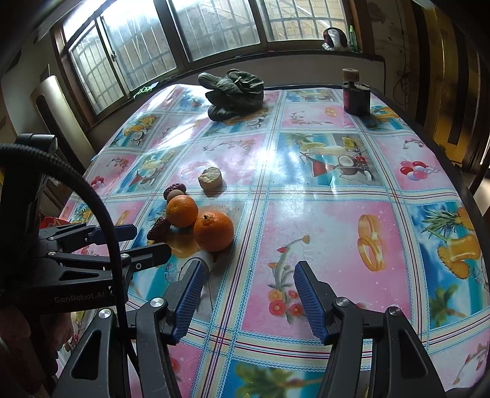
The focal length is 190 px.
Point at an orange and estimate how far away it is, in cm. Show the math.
Location: (213, 227)
Edges: (213, 211), (213, 251)
Apparent span = 251 - 211 = 40 px
True span: about 3.3 cm
Depth = focal length * true span / apparent span = 190 * 3.3 / 40 = 15.7 cm
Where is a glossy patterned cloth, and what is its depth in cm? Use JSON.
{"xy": [329, 188], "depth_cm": 17.9}
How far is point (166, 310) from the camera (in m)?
0.072
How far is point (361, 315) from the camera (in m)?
0.062
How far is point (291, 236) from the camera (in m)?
0.157
